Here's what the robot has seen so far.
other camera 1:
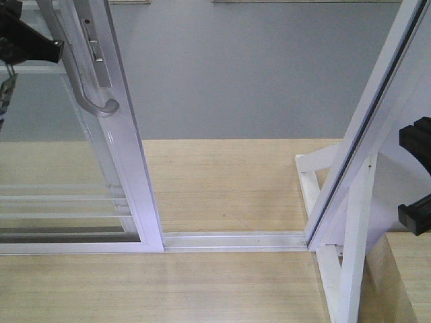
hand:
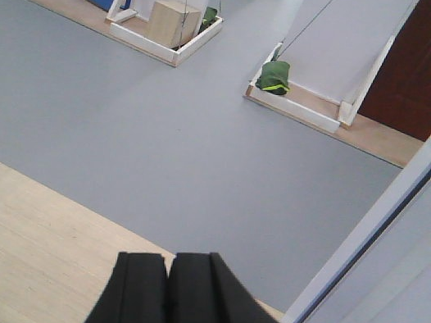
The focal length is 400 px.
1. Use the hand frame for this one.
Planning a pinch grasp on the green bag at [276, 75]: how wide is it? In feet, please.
0.6 feet.
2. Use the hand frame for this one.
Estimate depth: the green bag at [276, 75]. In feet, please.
8.9 feet.
